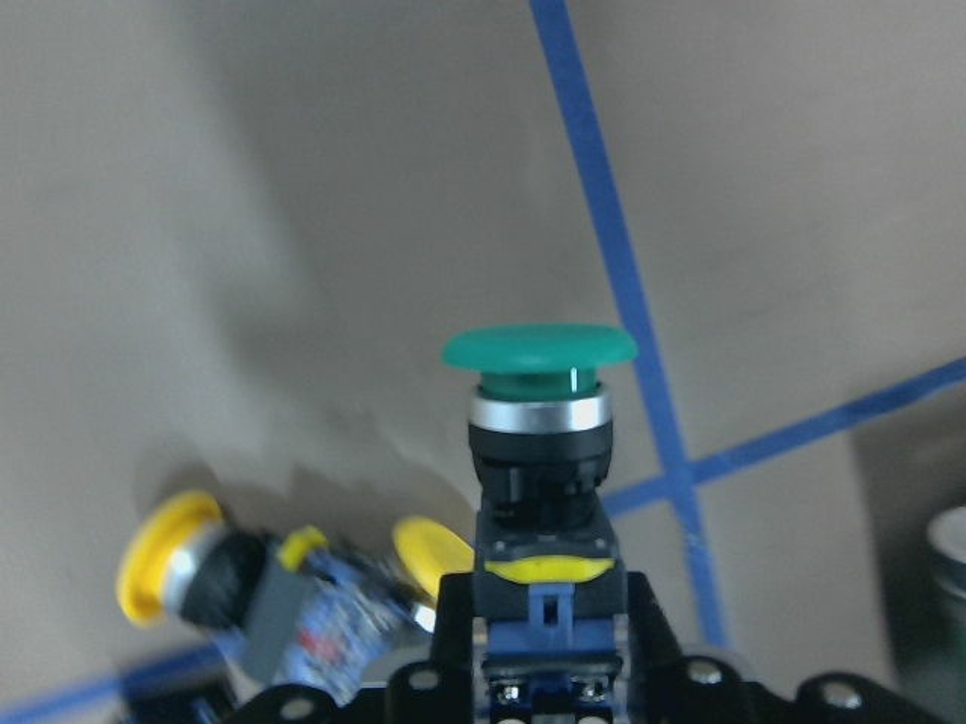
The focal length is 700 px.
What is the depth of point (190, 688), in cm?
23.0
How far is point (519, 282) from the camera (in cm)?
22.0
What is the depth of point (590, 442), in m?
0.131
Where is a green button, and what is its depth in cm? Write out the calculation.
Pixel: (541, 350)
Edge pixels: (455, 365), (630, 360)
Apparent size = √((630 − 455)² + (365 − 360)²) = 175 px
Real size ≈ 3.4 cm
Distance from the camera = focal length × real size / apparent size = 700 × 3.4 / 175 = 13.6 cm
